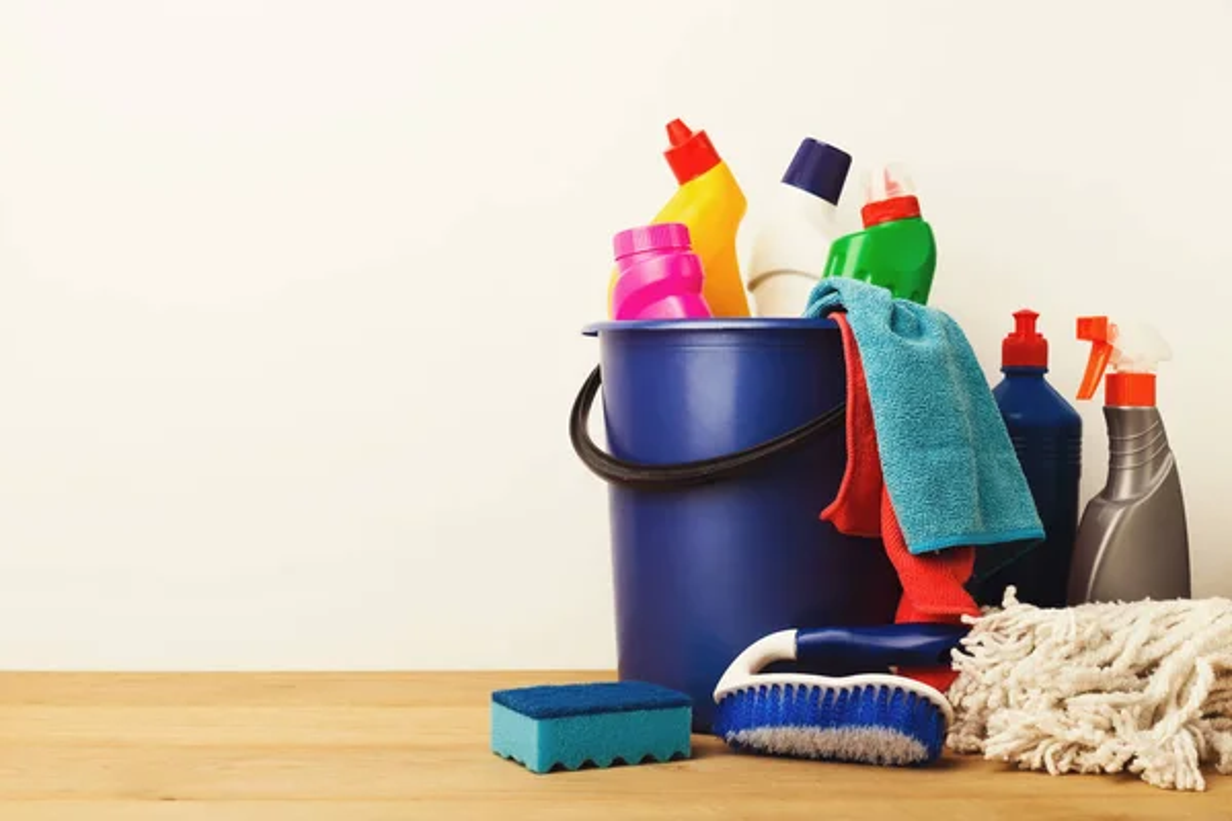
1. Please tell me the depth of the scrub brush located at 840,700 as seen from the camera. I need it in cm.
140.7
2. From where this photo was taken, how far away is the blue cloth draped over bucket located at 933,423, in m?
1.450
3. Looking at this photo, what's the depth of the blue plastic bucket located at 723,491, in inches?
58.7
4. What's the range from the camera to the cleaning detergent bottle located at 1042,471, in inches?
64.8
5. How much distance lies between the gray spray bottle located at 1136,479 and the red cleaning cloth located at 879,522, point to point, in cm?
20.6
